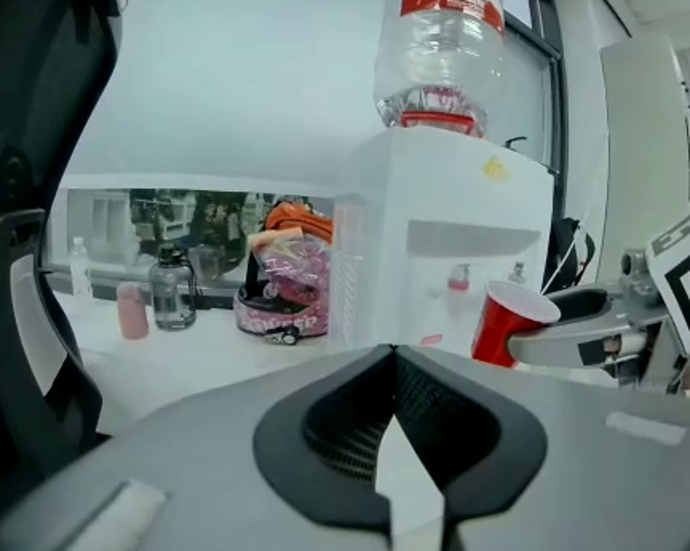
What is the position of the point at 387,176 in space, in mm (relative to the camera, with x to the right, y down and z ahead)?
(38, -92, 210)

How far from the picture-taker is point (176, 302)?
61.2 cm

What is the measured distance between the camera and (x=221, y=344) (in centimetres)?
56.6

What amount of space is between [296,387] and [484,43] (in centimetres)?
46.0

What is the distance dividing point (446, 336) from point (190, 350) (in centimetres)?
55.3

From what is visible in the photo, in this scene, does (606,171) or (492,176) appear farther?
(606,171)

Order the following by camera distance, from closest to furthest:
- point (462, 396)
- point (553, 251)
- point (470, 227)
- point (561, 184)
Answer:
1. point (462, 396)
2. point (470, 227)
3. point (553, 251)
4. point (561, 184)

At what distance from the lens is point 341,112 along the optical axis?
0.706 metres

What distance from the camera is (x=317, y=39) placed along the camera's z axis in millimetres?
608

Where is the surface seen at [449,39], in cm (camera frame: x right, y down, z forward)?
(13.6, -33.4, 22.2)

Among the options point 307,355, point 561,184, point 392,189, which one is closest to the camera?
point 392,189

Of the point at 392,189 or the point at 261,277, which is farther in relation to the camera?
the point at 261,277

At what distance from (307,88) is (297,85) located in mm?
34

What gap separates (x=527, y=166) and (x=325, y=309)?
18.54 inches

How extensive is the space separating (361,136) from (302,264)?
20.29 inches

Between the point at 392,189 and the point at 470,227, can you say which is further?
the point at 470,227

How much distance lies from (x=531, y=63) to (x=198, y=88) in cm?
160.9

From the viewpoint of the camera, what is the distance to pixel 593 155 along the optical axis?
0.731m

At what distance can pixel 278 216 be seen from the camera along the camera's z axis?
2.110ft

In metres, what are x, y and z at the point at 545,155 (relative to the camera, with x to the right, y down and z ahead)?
(1.103, -0.644, 0.946)

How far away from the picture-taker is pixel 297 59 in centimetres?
62.4

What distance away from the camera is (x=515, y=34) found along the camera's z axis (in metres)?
0.662

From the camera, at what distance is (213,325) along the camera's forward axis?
2.079 ft
